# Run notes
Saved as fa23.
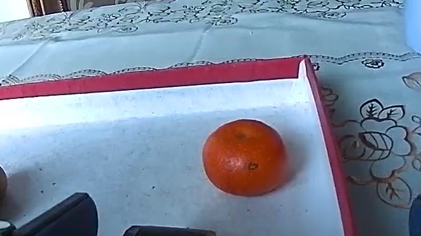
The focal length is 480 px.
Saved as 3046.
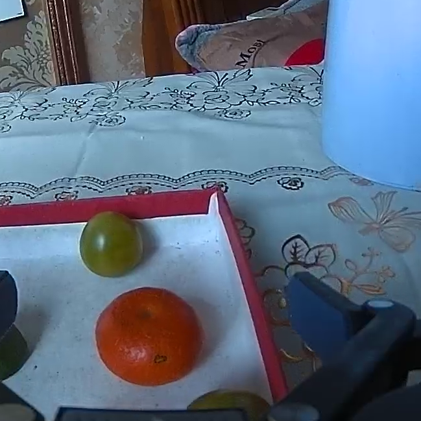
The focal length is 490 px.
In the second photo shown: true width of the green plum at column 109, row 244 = 1.3 in
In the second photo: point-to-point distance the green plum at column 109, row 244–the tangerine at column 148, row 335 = 2.9 in
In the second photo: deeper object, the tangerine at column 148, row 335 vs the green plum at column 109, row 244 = the green plum
